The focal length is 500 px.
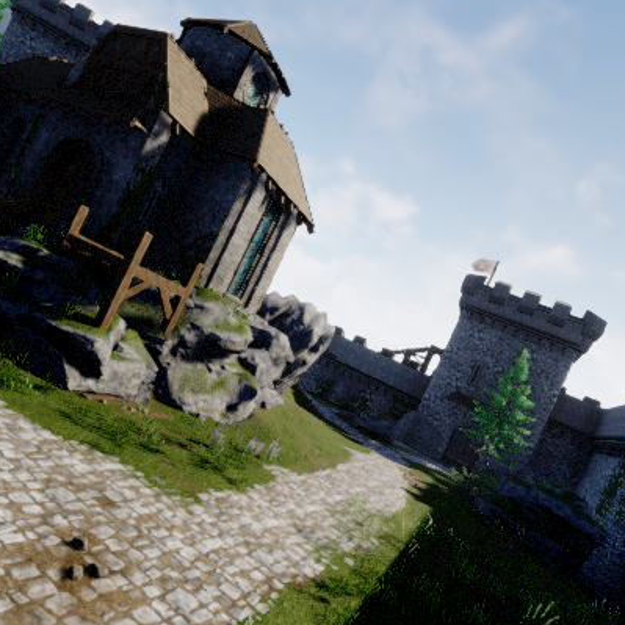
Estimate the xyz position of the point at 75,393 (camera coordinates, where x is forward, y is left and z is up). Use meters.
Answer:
(13.52, 6.66, -2.28)

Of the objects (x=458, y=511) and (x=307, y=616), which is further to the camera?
(x=458, y=511)

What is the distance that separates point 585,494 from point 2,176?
4569 centimetres

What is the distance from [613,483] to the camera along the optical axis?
33917 mm

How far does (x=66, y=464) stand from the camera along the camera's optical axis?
9.16 meters

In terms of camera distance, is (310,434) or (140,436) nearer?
(140,436)

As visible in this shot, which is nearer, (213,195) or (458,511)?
(213,195)

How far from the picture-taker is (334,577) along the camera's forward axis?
9.86 m

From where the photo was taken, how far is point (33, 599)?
556cm

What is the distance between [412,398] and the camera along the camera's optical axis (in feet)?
169

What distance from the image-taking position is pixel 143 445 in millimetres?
12172

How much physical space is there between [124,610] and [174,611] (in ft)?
2.47

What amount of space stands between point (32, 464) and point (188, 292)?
9.73 metres

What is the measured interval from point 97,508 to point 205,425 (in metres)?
8.95

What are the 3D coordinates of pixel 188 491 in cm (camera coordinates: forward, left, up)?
(1084, 276, -393)

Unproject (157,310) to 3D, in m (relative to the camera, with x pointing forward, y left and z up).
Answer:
(17.87, 5.71, 0.06)

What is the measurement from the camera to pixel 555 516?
86.9ft

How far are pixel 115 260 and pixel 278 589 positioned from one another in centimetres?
1045

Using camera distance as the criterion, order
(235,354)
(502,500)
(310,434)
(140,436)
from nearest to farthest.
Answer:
(140,436), (235,354), (310,434), (502,500)

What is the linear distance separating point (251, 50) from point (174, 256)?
35.7 ft

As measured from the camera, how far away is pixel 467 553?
18407mm

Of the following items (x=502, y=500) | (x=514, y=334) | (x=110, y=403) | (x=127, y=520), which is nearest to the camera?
(x=127, y=520)

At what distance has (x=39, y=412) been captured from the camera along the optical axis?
1095 centimetres
